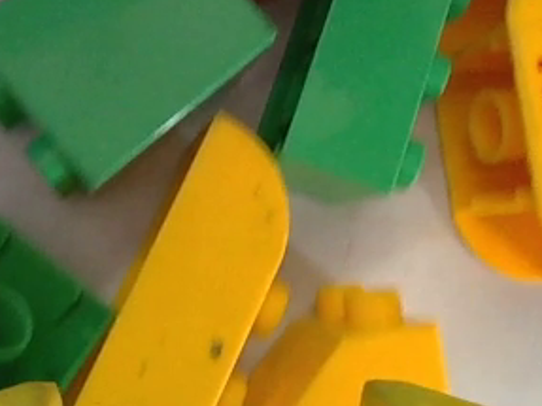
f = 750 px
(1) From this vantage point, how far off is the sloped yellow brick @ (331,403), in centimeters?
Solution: Maybe 11.7 cm.
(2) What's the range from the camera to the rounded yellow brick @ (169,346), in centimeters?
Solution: It's about 11.1 cm away.
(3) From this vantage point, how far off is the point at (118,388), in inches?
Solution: It's about 4.3 in away.
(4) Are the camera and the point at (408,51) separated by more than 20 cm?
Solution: Nope.
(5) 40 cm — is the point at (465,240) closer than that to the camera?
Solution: Yep.
